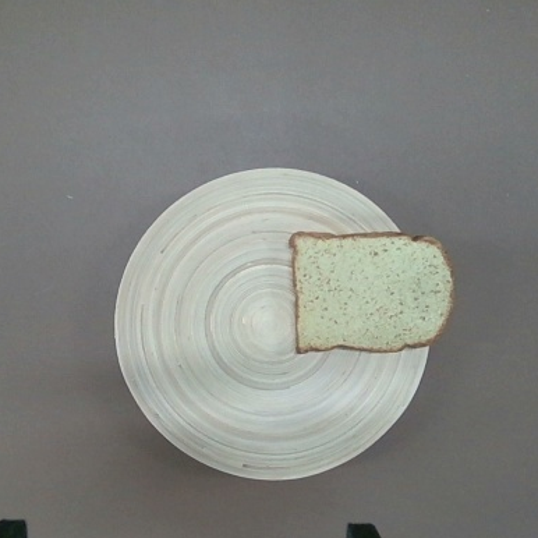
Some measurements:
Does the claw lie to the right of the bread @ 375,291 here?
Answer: no
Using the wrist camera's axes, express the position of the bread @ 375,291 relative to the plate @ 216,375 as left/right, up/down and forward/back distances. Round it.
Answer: right 14 cm; up 8 cm; back 6 cm
